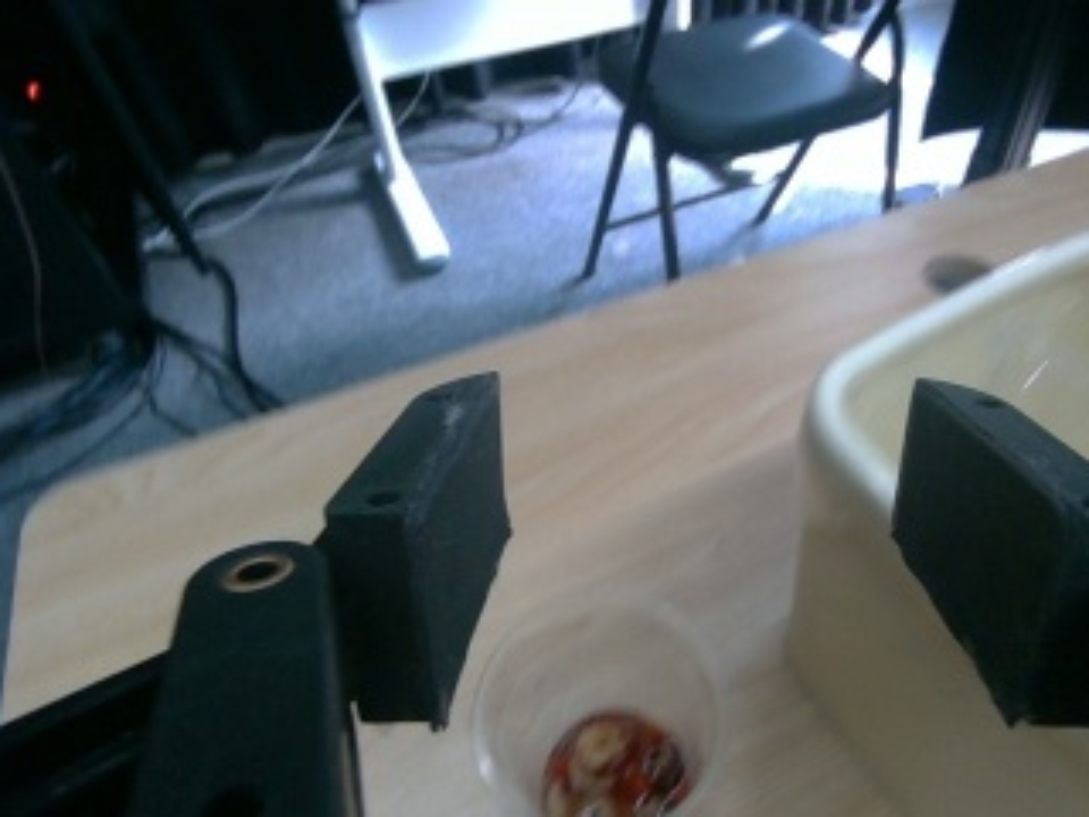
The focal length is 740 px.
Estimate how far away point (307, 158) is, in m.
1.810
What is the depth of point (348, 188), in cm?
175.6
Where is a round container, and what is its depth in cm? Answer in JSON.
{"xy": [607, 655], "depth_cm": 29.5}
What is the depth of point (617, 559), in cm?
34.3
